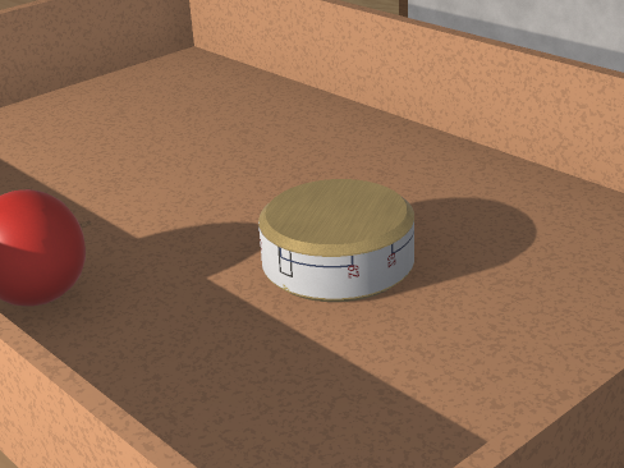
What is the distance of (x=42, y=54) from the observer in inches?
32.71

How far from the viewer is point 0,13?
0.796 metres

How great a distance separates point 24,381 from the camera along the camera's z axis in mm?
398

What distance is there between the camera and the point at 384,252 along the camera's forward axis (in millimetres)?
535

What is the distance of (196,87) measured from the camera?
33.00 inches

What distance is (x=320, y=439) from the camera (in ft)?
1.473

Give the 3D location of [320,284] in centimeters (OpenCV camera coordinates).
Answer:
(0.4, 2.6, 53.7)

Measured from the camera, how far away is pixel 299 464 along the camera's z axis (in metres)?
0.435

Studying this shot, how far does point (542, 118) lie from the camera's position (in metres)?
0.665

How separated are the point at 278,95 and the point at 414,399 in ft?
1.303

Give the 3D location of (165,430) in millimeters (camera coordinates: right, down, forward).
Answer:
(-65, 88, 459)

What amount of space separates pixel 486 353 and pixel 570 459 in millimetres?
140

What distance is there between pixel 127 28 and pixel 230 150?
0.214m

